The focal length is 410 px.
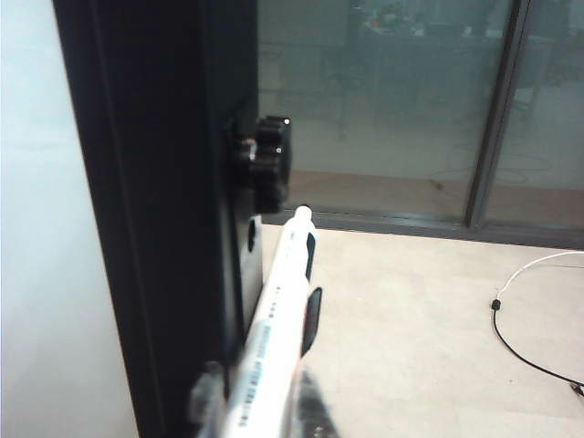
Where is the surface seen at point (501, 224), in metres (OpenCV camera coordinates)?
(0.828, 0.026, 1.690)

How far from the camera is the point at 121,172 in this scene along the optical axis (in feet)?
0.287

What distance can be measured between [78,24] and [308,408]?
0.281 feet

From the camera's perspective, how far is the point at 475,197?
63.01 inches

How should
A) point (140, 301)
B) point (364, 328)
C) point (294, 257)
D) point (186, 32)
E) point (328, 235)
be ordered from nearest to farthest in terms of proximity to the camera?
point (186, 32), point (140, 301), point (294, 257), point (364, 328), point (328, 235)

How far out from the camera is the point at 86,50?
78 millimetres

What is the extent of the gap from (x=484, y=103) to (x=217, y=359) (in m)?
1.572

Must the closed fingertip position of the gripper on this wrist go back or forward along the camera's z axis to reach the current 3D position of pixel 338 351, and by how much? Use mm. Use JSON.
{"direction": "forward", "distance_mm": 1067}

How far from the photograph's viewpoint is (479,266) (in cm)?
160.4

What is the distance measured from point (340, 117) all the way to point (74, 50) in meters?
1.455

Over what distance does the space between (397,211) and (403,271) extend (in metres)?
0.255

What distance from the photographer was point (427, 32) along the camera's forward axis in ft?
4.437

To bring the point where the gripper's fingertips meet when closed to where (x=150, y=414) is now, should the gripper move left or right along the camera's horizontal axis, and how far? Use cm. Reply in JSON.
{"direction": "left", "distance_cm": 3.5}

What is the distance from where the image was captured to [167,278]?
98 millimetres

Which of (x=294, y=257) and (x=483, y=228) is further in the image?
(x=483, y=228)

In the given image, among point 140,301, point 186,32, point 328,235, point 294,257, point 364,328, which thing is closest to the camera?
point 186,32

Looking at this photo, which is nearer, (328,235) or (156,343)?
(156,343)

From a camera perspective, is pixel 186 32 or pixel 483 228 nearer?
pixel 186 32

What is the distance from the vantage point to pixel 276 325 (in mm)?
116

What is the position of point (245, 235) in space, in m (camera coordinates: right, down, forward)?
(-0.013, 0.005, 0.107)

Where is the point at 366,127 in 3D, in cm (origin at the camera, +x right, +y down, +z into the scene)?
(25.0, -32.7, 150.1)

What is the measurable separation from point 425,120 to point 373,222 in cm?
43.2

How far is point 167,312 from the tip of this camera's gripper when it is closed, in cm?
2.8

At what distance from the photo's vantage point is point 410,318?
1304 millimetres

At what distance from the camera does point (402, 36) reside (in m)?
1.357

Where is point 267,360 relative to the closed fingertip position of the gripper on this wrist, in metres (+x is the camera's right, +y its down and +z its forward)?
(0.001, -0.001, 0.010)

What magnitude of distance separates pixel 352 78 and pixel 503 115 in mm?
546
